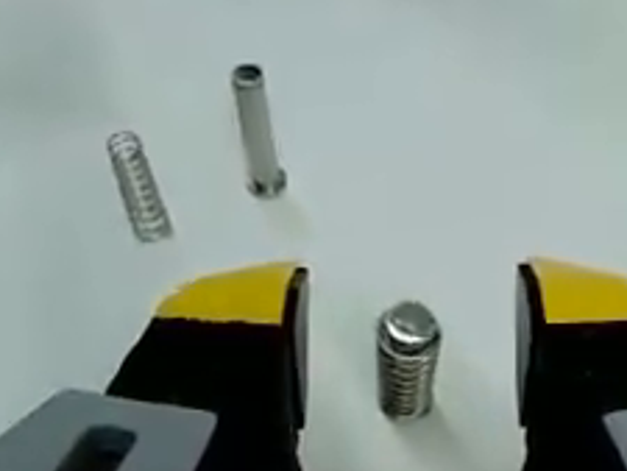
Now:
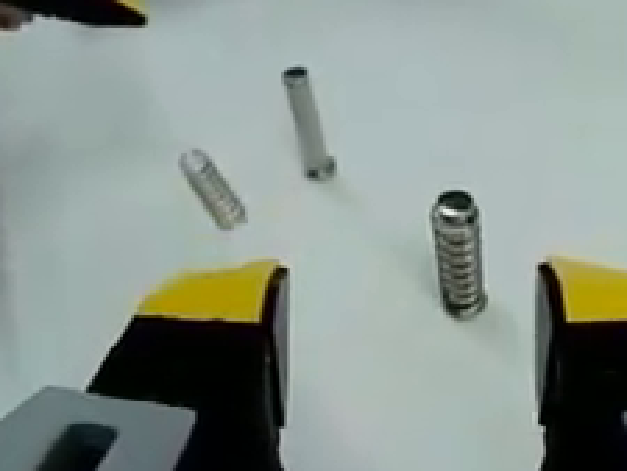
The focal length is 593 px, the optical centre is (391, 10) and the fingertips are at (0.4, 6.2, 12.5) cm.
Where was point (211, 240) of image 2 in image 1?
[126, 253]
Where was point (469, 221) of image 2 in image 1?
[425, 347]
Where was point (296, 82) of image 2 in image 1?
[248, 83]
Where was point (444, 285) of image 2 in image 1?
[386, 396]
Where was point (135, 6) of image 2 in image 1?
out of view
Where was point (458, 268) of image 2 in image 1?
[404, 389]
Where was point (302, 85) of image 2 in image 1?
[254, 87]
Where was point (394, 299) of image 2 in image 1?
[324, 383]
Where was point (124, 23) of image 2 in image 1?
out of view
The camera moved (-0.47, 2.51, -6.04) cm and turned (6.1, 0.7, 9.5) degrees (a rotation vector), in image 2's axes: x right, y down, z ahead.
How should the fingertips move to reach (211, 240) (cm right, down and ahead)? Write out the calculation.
In image 1: (126, 253)
Lens distortion: too large to triangulate
Estimated depth ≈ 24.7 cm
Right of the camera ≈ -8.2 cm
Down from the camera ≈ 10.5 cm
Offset = (right, down, depth) − fingertips = (-8.2, 10.5, 24.7) − (0.4, 6.2, 12.5) = (-8.6, 4.3, 12.2) cm
Is that point where the fingertips would close? no
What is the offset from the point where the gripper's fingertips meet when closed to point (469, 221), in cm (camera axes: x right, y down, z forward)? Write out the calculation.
In image 1: (425, 347)
Lens distortion: too large to triangulate
Estimated depth ≈ 18.0 cm
Right of the camera ≈ 2.5 cm
Down from the camera ≈ 6.7 cm
Offset = (right, down, depth) − fingertips = (2.5, 6.7, 18.0) − (0.4, 6.2, 12.5) = (2.1, 0.5, 5.5) cm
Is that point where the fingertips would close? no
